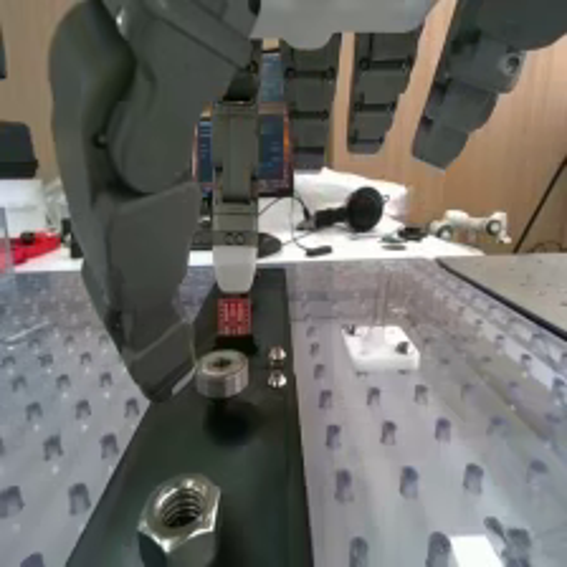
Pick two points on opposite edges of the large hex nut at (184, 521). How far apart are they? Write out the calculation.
Actual size ≈ 1.9 cm
Edge pixels: (140, 521), (218, 521)
Size in pixels = 218 - 140 = 78 px
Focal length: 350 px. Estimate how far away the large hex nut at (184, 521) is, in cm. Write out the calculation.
Distance from the camera = focal length * actual size / size in pixels = 350 * 1.9 / 78 = 8.5 cm
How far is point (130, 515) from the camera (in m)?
0.106
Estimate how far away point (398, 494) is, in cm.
12.0
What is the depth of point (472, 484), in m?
0.123
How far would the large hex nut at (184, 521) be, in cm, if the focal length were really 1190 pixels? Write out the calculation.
Distance from the camera = focal length * actual size / size in pixels = 1190 * 1.9 / 78 = 29.0 cm
